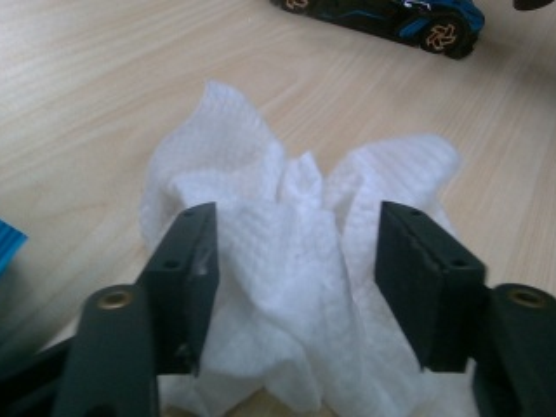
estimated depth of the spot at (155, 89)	17cm.
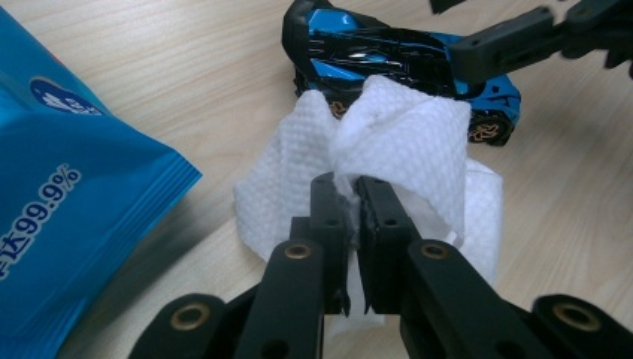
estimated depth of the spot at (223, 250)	14cm.
